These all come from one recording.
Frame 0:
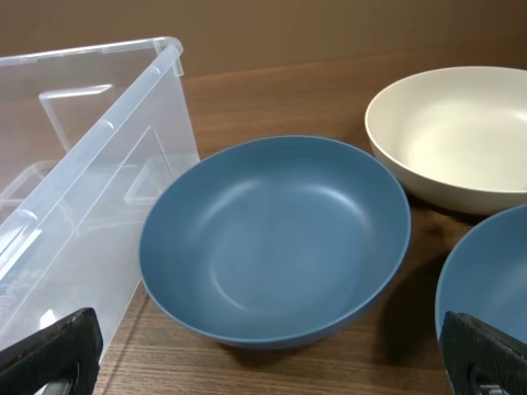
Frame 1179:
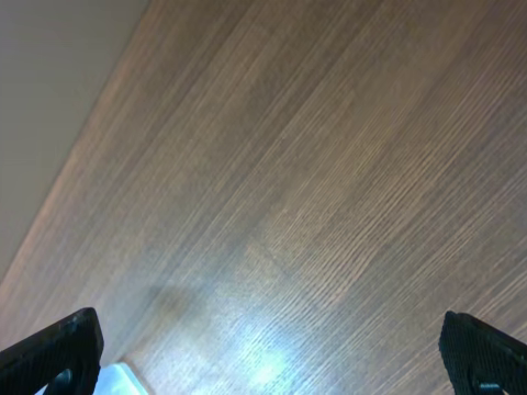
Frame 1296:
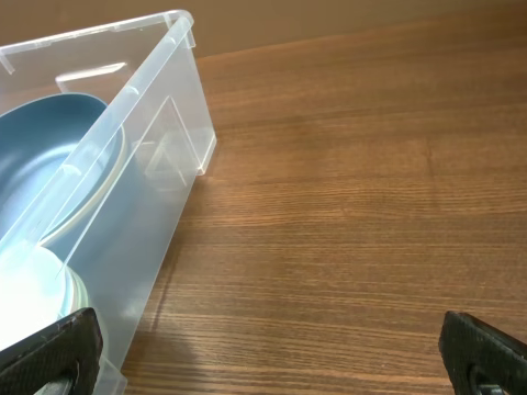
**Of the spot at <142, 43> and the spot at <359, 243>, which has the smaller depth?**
spot at <359, 243>

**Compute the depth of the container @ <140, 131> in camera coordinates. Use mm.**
258

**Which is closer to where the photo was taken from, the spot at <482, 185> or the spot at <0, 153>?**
spot at <482, 185>

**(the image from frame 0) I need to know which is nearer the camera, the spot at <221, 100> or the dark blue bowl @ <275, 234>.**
dark blue bowl @ <275, 234>

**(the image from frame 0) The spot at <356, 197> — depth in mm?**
312

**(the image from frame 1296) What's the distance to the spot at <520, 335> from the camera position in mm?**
198

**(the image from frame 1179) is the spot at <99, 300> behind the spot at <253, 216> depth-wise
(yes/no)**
yes

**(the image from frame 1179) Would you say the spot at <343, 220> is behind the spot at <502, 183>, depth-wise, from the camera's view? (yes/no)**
yes

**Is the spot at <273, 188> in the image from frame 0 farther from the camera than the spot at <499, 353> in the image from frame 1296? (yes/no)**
yes

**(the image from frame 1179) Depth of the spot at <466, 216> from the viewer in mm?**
267

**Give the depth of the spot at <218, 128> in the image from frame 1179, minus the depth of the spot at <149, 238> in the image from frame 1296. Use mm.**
98

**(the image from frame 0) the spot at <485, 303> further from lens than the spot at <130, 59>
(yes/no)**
no

